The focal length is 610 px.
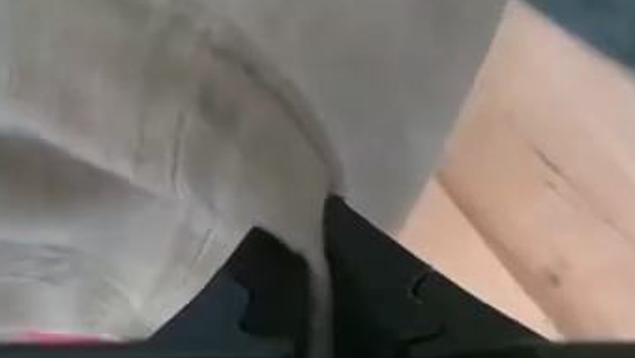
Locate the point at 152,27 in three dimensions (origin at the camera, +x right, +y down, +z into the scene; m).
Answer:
(-0.027, -0.025, 0.096)

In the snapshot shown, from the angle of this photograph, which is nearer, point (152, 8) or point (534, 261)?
point (152, 8)

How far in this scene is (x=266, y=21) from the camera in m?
0.103

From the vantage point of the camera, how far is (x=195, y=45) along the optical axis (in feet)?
0.323

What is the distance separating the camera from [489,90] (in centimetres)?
20.1

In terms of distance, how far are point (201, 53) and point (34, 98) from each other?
0.092 ft

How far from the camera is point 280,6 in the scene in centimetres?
10.4

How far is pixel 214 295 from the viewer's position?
0.070 m

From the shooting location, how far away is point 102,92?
9.4 centimetres

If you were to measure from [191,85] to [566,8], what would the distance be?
0.122 m

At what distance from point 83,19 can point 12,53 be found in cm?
1.2

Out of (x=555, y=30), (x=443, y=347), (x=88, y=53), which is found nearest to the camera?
(x=443, y=347)

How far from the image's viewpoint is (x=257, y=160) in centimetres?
10.4

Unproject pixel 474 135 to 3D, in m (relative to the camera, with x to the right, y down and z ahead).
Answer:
(0.051, -0.015, 0.205)

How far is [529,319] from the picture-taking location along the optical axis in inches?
8.17

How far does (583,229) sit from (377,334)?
0.149 metres

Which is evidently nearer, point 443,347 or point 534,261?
point 443,347

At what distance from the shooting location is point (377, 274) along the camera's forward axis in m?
0.076

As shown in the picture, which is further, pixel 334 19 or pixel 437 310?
pixel 334 19

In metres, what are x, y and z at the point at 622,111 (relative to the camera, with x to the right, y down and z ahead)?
(0.090, -0.020, 0.188)

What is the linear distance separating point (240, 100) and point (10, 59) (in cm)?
3.8

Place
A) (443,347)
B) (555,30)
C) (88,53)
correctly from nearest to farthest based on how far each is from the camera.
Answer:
(443,347) < (88,53) < (555,30)

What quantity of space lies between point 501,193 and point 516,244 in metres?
0.017
